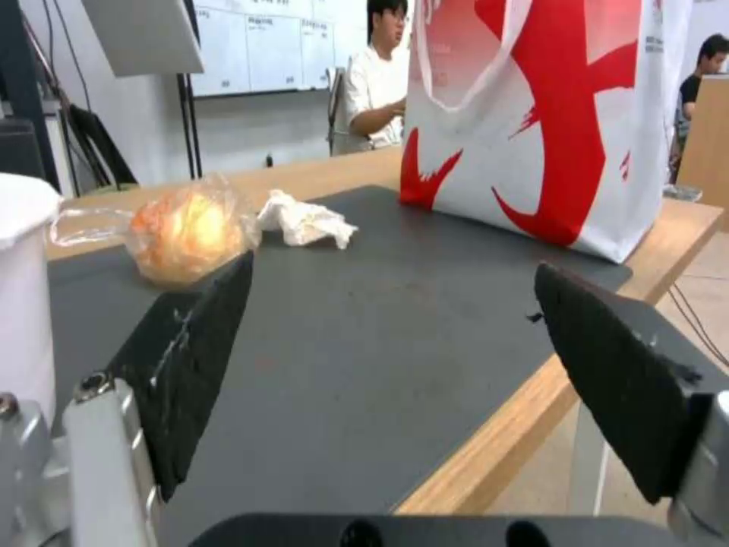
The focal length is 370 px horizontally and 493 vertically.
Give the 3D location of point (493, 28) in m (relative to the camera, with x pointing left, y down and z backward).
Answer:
(-0.124, -0.176, -0.348)

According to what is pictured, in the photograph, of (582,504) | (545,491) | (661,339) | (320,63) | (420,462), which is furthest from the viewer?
(320,63)

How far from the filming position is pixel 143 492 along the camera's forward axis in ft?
0.233

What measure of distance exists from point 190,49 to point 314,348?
5.209 ft

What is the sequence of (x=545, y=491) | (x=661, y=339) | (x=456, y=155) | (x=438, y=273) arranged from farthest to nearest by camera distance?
(x=545, y=491) > (x=456, y=155) > (x=438, y=273) > (x=661, y=339)

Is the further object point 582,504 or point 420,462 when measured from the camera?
point 582,504

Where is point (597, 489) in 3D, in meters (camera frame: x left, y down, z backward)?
(-0.399, 0.274, -0.623)

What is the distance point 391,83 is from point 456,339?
2.247 meters

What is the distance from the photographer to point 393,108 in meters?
1.942

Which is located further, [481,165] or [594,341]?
[481,165]

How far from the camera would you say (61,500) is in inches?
2.77

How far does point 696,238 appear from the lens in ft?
1.454

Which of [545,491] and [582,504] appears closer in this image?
[582,504]

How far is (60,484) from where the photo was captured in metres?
0.070

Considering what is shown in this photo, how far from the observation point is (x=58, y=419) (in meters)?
0.202

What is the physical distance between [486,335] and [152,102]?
2853 mm

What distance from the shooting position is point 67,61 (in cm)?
216.7

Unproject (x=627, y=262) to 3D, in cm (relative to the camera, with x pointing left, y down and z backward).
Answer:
(-27.2, -1.0, -37.6)

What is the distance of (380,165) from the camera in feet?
2.608

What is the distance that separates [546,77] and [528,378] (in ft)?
0.737

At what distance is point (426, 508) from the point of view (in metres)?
0.167

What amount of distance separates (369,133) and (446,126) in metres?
1.703
